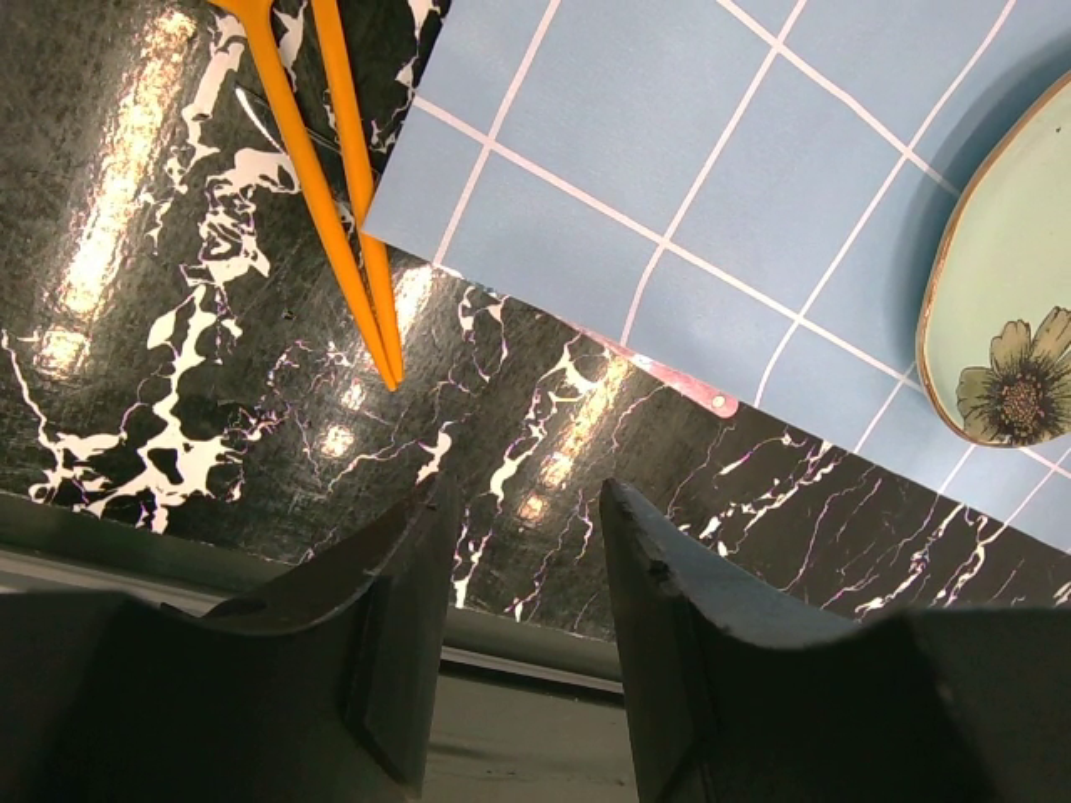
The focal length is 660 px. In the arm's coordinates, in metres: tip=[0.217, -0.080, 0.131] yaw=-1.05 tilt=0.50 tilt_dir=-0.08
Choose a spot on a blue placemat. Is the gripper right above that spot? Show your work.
Blue placemat: at (720, 183)
Going straight down, the gripper lands at: (439, 321)
Gap right in the image ≈ 0.114 m
Gap up in the image ≈ 0.050 m
Image right, in the arm's axes = (cos(yaw), sin(yaw)) = (cos(-1.05), sin(-1.05)) = (0.498, -0.867)
Image up, in the arm's axes = (-sin(yaw), cos(yaw)) = (0.867, 0.498)
Move = gap right × image right + gap up × image up = 0.114 × (0.498, -0.867) + 0.050 × (0.867, 0.498) = (0.100, -0.074) m
Target = tip + move = (0.217, -0.080) + (0.100, -0.074) = (0.317, -0.154) m
Distance to move = √(0.100² + (-0.074)²) = 0.124 m
Lined up (within 0.02 m)? 0.124 ≥ 0.02, so no
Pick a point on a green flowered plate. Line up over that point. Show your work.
Green flowered plate: at (994, 327)
Going straight down, the gripper lands at: (439, 321)
Gap right in the image ≈ 0.280 m
Gap up in the image ≈ -0.022 m
Image right, in the arm's axes = (cos(yaw), sin(yaw)) = (cos(-1.05), sin(-1.05)) = (0.498, -0.867)
Image up, in the arm's axes = (-sin(yaw), cos(yaw)) = (0.867, 0.498)
Move = gap right × image right + gap up × image up = 0.280 × (0.498, -0.867) + (-0.022) × (0.867, 0.498) = (0.120, -0.254) m
Target = tip + move = (0.217, -0.080) + (0.120, -0.254) = (0.337, -0.334) m
Distance to move = √(0.120² + (-0.254)²) = 0.281 m
Lined up before moving (within 0.02 m)? 0.281 ≥ 0.02, so no
